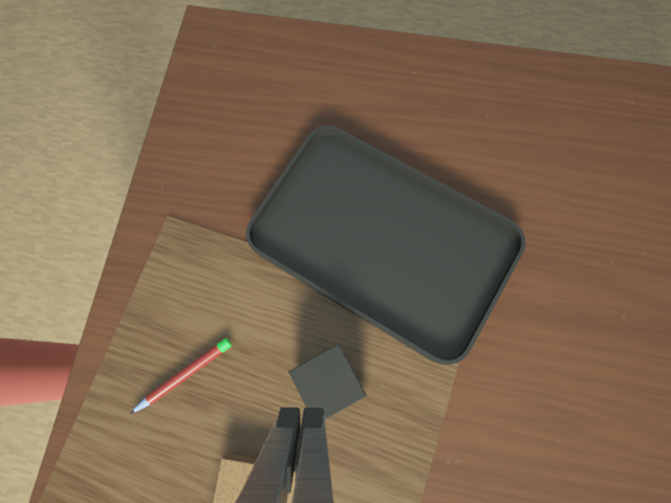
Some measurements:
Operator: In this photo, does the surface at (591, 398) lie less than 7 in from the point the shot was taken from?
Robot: No.
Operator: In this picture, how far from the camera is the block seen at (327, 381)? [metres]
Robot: Approximately 0.393 m.
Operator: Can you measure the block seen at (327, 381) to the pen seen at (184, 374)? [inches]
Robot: Approximately 5.8 in.
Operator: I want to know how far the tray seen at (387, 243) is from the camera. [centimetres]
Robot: Approximately 47.1 cm.
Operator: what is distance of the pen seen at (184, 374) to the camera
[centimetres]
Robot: Approximately 43.9 cm.
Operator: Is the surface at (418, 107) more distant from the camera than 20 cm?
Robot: Yes.
